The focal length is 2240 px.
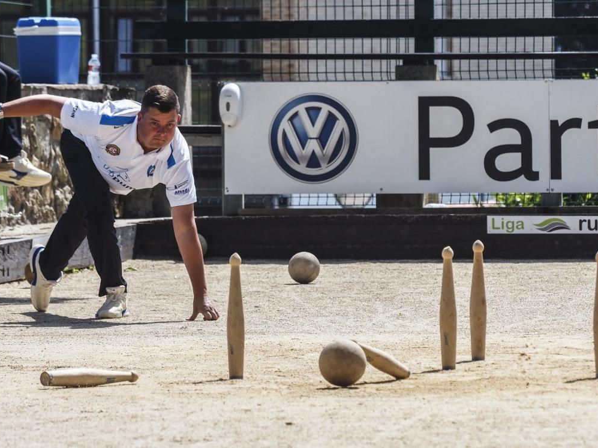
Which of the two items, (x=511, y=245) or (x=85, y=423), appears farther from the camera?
(x=511, y=245)

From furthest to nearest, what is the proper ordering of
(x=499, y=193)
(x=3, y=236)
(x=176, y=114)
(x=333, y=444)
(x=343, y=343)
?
1. (x=499, y=193)
2. (x=3, y=236)
3. (x=176, y=114)
4. (x=343, y=343)
5. (x=333, y=444)

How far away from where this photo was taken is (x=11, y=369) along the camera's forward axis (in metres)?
12.8

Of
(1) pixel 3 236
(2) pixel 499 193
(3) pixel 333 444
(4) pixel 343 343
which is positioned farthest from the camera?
(2) pixel 499 193

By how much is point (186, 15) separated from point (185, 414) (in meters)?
18.2

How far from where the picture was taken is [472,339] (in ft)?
41.2

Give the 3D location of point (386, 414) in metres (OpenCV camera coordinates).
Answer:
(0.39, 0.84, 9.85)

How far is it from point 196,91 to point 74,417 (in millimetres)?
25232

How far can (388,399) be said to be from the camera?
34.5ft

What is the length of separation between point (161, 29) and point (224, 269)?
4831mm

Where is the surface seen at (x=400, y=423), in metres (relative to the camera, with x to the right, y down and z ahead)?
(0.43, 0.84, 9.45)

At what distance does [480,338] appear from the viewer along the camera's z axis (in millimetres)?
12508

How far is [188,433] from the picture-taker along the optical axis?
9.31 meters

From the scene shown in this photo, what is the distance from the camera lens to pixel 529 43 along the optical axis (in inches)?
1170

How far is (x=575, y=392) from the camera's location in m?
10.5

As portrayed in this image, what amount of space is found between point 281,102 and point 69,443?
17197mm

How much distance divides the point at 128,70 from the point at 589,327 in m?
25.3

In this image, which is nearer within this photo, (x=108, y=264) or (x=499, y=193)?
(x=108, y=264)

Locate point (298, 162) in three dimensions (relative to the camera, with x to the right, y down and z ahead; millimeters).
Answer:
(-7, -726, 26173)

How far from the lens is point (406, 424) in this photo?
943 centimetres

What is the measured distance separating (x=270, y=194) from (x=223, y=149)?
0.77 m

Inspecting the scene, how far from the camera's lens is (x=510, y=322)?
16331 mm

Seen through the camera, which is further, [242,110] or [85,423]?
[242,110]
